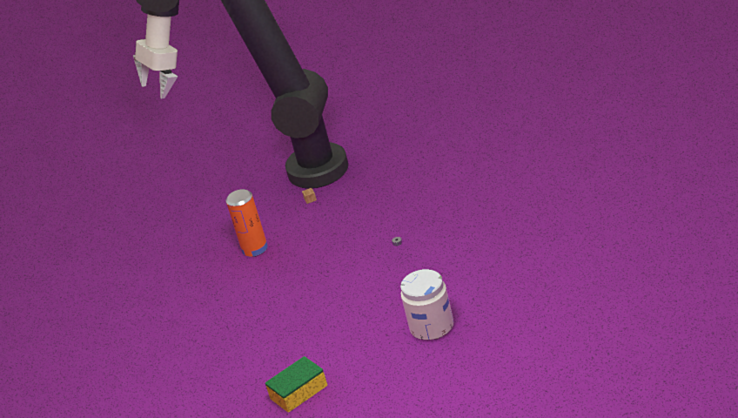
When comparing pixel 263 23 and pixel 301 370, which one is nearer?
pixel 301 370

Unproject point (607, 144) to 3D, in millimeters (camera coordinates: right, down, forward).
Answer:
(485, -132, 3070)

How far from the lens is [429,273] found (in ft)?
8.741

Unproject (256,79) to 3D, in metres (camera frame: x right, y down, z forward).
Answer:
(-0.270, -0.309, 3.605)

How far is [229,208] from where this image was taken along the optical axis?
294.5 centimetres

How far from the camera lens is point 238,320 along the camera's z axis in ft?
9.330

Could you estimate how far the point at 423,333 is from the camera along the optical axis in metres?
2.668

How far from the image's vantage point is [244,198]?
9.629 feet

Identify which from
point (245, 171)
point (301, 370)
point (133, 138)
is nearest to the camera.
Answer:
point (301, 370)

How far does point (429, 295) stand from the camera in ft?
8.606

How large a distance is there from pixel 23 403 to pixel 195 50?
129.0 cm

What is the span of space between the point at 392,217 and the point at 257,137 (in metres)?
0.505

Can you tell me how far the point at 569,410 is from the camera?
2.461 meters

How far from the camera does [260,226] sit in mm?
2982

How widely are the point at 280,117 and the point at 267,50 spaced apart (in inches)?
5.86

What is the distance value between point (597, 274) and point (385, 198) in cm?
53.4

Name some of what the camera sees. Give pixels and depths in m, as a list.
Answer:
- sponge (296, 384): 2.597 m
- can (246, 223): 2.954 m

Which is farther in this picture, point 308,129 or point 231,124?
point 231,124
